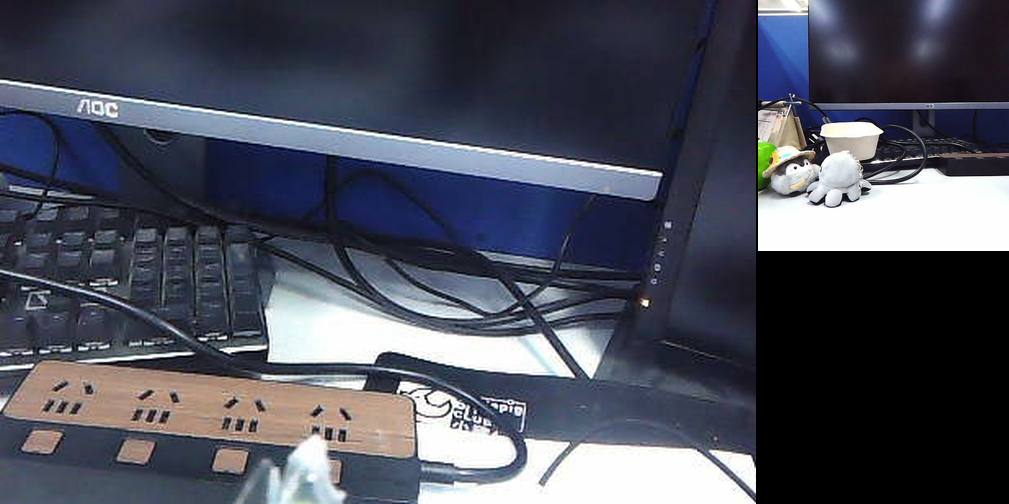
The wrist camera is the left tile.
Input: How far must you still advance to be level with the power strip at (201, 441)?
Output: ~16.9 centimeters
Input: Gripper needs to go left or right to reach the power strip at (201, 441)?
Output: Left
